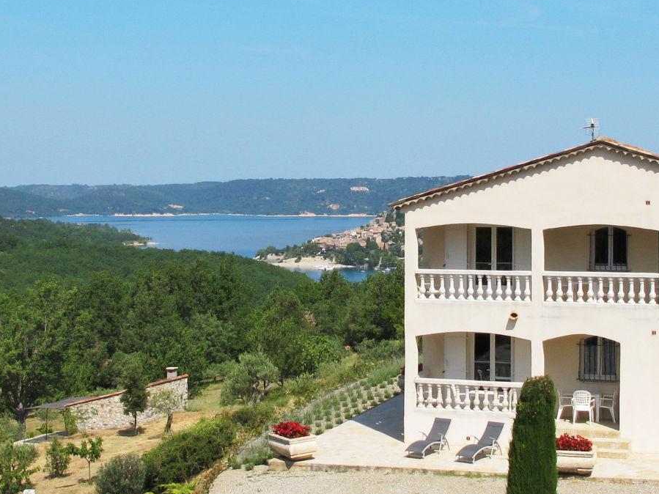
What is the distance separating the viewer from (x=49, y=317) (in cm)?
5328

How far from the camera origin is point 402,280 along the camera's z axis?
6974 centimetres

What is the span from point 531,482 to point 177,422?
29464 millimetres

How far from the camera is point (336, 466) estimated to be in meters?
21.5

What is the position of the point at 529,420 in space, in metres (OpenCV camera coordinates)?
(2.25, 1.94, 11.72)

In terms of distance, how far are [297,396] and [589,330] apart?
34.7 ft

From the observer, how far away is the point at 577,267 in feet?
77.8

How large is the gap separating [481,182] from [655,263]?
4.49 meters

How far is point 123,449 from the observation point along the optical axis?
33730mm

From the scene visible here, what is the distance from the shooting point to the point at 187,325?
70.2 m

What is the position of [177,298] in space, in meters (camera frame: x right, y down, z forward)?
(-10.69, 3.59, 73.81)

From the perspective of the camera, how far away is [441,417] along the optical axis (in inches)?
887

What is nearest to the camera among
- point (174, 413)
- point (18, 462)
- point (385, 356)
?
point (18, 462)

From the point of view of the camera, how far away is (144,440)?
35666mm

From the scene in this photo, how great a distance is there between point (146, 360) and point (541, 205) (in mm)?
40377

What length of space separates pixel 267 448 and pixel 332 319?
49.0 metres

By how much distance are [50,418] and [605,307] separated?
3393cm

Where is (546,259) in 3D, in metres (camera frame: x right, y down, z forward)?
(5.04, 0.28, 24.02)

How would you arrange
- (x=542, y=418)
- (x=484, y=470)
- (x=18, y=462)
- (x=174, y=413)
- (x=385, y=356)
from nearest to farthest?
1. (x=542, y=418)
2. (x=484, y=470)
3. (x=18, y=462)
4. (x=385, y=356)
5. (x=174, y=413)

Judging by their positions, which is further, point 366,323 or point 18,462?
point 366,323

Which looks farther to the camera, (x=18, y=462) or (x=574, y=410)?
(x=18, y=462)

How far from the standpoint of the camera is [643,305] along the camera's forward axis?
2143cm

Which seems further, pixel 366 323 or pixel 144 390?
pixel 366 323
